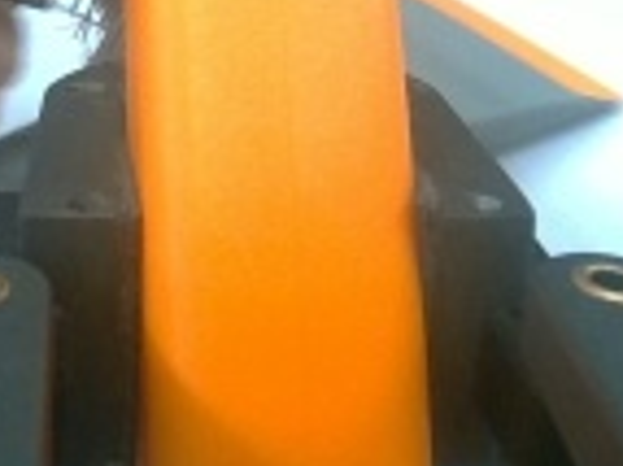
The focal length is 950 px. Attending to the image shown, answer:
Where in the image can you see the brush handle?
(259, 172)

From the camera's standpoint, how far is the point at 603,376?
0.219ft

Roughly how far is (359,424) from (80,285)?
2.5cm

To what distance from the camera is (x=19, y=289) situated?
71 millimetres

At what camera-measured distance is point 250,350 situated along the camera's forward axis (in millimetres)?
72

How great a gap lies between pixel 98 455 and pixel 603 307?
4.2 cm

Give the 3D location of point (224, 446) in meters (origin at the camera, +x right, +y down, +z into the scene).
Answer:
(-0.007, 0.016, 0.072)

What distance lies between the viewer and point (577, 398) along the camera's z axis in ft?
0.22

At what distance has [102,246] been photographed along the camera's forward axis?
7.6 centimetres

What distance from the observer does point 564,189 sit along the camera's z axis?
1.133 feet

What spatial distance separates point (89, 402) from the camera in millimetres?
80

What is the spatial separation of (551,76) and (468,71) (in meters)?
0.03

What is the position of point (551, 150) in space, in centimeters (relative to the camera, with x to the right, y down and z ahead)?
(8.5, -3.1, 36.1)

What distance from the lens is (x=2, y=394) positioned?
6.0cm
